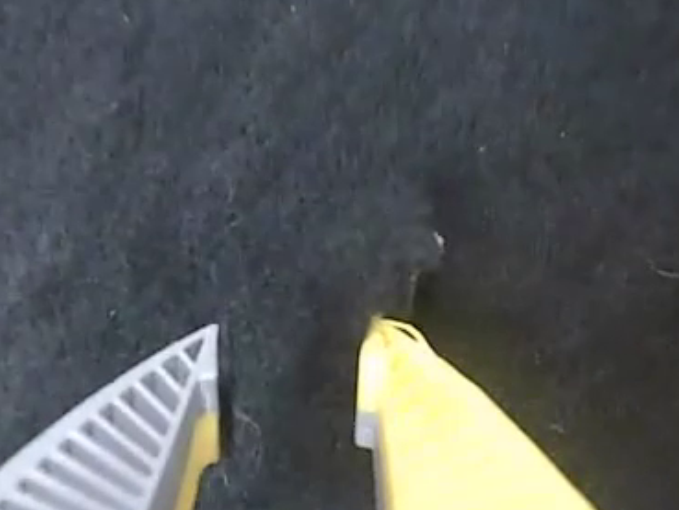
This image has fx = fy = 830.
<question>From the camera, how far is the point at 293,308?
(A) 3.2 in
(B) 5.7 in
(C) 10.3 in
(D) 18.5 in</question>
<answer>(B) 5.7 in</answer>
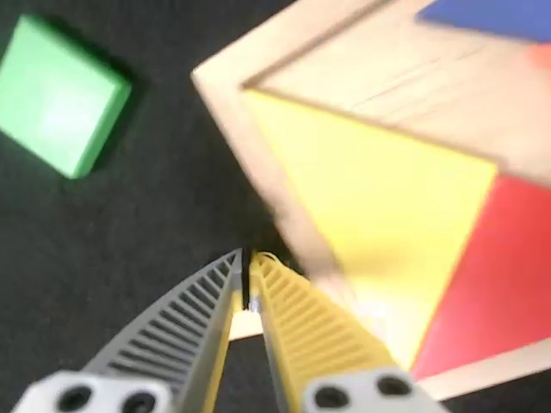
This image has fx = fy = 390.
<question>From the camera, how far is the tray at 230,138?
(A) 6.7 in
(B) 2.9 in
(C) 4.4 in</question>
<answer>(C) 4.4 in</answer>
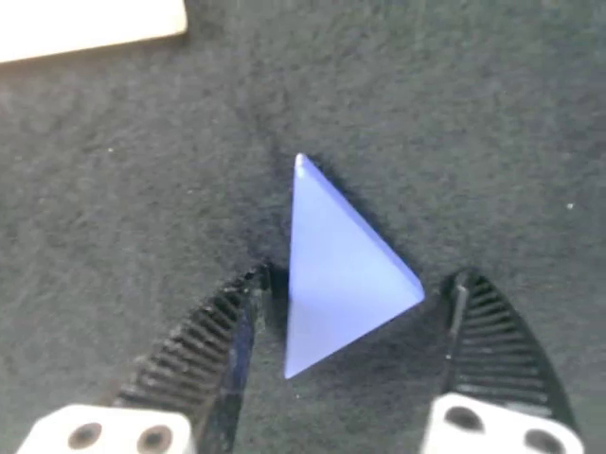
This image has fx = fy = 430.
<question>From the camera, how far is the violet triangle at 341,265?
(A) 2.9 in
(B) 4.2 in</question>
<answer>(B) 4.2 in</answer>
